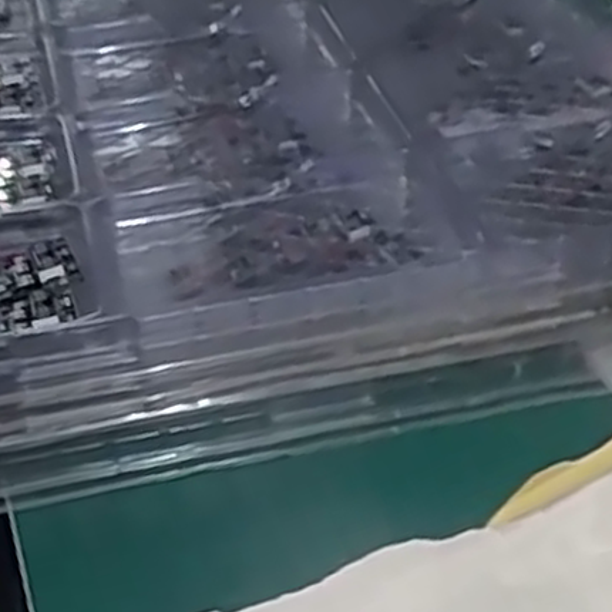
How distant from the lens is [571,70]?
25.05 inches

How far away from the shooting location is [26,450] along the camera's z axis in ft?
1.472

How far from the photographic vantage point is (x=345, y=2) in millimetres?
698

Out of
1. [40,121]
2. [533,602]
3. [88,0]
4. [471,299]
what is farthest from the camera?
[88,0]

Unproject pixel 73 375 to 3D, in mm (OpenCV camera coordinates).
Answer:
(-99, 29, 434)

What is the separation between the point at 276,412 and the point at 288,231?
93mm

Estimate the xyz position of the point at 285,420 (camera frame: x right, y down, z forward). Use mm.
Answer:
(-10, 54, 483)

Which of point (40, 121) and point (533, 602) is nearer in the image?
point (533, 602)

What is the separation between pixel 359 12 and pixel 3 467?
404 millimetres

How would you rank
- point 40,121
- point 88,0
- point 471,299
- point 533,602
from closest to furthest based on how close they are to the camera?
point 533,602, point 471,299, point 40,121, point 88,0

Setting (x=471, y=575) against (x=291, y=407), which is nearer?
(x=471, y=575)

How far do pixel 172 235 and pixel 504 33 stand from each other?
0.970 ft

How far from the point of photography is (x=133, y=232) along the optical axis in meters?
0.510

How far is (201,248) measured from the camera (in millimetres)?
510

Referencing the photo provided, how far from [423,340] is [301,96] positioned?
194mm

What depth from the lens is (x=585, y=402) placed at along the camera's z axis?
1.704 ft

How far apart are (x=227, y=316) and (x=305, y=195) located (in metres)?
0.103

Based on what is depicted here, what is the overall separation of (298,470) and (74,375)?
0.396ft

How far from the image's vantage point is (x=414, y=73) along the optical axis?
62.6 cm

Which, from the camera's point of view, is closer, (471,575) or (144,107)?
(471,575)

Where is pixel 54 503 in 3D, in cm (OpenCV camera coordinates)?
(-11.5, 9.0, 46.6)

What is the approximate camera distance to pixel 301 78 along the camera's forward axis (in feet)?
1.998

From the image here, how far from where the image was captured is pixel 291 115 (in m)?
0.601
